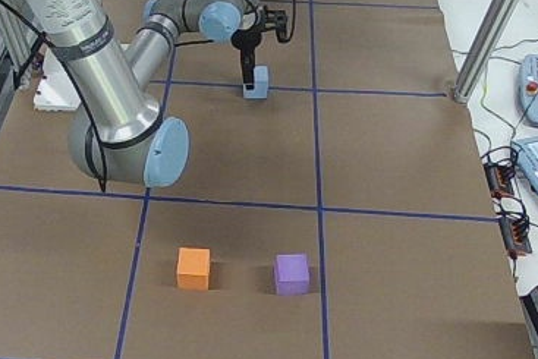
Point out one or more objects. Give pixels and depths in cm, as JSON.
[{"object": "small electronics board", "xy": [512, 216], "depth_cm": 130.0}]
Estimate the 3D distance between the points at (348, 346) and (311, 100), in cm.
68.8
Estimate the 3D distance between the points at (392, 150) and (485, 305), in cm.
43.8
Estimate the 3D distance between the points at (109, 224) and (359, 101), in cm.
73.9
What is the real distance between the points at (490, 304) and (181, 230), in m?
0.66
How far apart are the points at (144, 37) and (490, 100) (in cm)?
106.5
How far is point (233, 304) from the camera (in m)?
1.09
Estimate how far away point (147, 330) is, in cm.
106.3
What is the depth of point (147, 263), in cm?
115.1
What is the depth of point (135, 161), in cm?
86.3
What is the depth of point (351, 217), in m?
1.22
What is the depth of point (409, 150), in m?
1.34
